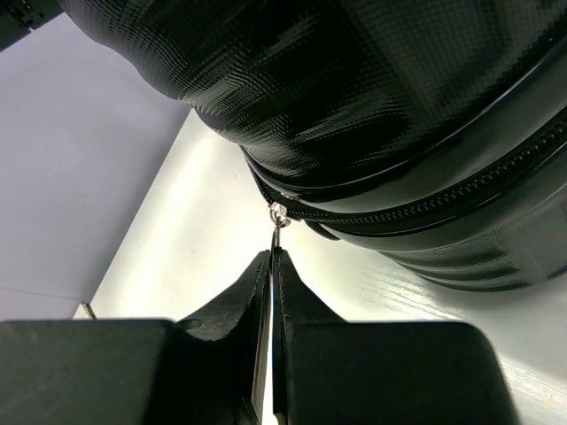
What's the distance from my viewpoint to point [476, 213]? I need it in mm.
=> 110 mm
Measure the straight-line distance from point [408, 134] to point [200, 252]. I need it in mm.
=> 326 mm
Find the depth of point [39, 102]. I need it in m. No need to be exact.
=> 0.55 m
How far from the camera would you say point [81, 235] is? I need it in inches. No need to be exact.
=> 24 in
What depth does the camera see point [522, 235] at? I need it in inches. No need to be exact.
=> 5 in
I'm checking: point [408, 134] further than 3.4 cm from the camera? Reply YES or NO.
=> YES
